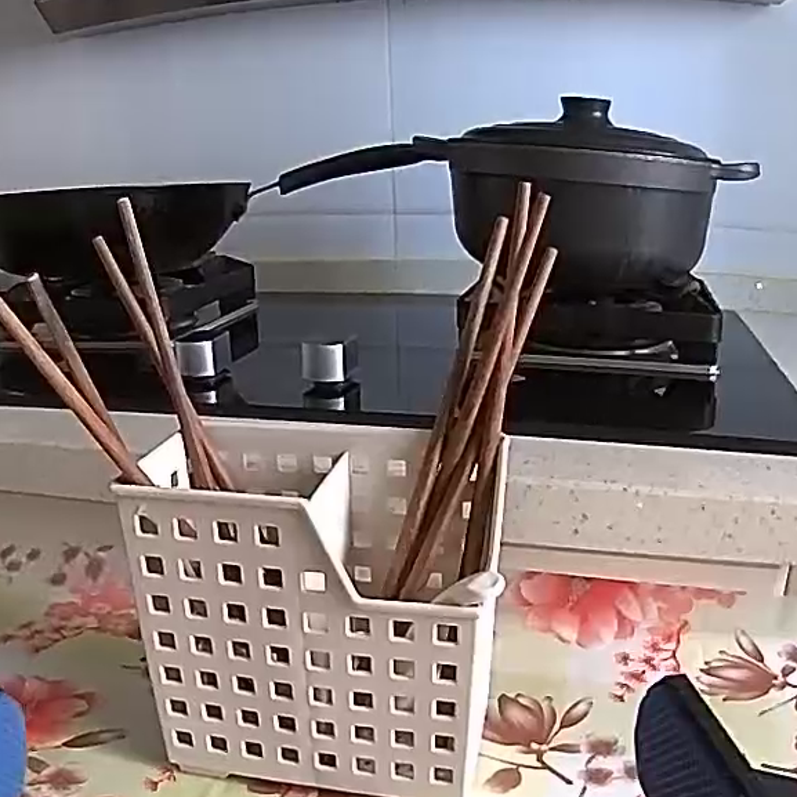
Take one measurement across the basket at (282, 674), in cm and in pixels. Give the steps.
Actual size ≈ 16.0 cm
Opposite edges: (291, 783), (309, 428)
Size in pixels = sqrt((309 - 291)^2 + (783 - 428)^2) = 355 px
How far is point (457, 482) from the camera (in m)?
0.359
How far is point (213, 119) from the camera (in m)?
1.048
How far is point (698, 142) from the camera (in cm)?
87.7
